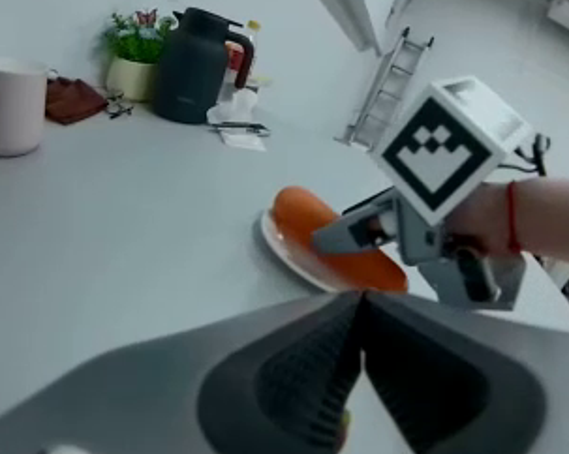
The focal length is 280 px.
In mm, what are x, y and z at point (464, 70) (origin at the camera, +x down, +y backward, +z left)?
(-1760, -2482, -2058)

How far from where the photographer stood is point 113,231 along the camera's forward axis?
0.24 m

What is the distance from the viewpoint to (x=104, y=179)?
29.8cm

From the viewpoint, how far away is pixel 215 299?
22.6cm

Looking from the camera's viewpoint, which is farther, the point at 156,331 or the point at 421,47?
the point at 421,47

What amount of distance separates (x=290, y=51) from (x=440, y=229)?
4.339 feet

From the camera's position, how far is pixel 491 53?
89.75 inches

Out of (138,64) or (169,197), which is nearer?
(169,197)

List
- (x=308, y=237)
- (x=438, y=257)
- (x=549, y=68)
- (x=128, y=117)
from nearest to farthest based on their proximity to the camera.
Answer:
(x=438, y=257) < (x=308, y=237) < (x=128, y=117) < (x=549, y=68)

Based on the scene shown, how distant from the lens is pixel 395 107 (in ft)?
9.67

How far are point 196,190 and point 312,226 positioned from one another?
5.95 inches

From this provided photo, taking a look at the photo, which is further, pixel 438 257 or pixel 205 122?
pixel 205 122

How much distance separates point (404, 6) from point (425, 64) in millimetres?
778

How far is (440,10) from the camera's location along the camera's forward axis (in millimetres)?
2310

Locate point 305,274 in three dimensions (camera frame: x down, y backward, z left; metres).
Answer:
(0.043, -0.261, -0.018)

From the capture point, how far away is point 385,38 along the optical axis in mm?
2466

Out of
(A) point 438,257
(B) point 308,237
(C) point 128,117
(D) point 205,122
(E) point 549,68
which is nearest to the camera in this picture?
(A) point 438,257

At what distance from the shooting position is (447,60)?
99.04 inches

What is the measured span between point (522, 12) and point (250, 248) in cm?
404.2

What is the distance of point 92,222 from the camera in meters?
0.24

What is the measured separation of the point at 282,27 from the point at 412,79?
246.3 centimetres

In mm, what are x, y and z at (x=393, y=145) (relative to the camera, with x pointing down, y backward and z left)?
(-49, -160, -67)

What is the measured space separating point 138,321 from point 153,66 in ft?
1.72
